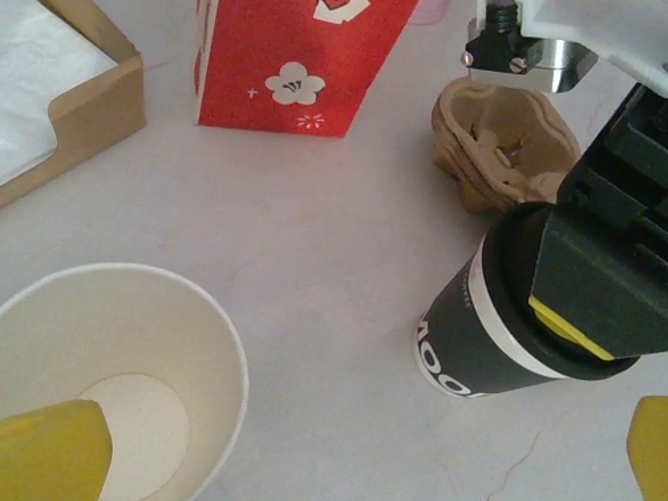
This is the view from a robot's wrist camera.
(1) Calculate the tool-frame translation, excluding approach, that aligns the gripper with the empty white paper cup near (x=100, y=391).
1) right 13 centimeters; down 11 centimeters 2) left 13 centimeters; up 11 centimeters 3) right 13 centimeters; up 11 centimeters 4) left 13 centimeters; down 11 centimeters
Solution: 4)
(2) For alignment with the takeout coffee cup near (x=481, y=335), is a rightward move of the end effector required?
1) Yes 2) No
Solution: 1)
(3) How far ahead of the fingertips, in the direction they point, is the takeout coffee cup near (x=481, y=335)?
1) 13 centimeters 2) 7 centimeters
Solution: 1)
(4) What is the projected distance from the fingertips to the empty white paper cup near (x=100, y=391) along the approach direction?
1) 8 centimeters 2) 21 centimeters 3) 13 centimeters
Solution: 3)
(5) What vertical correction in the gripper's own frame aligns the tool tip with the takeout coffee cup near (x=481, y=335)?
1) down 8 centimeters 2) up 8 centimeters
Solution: 1)
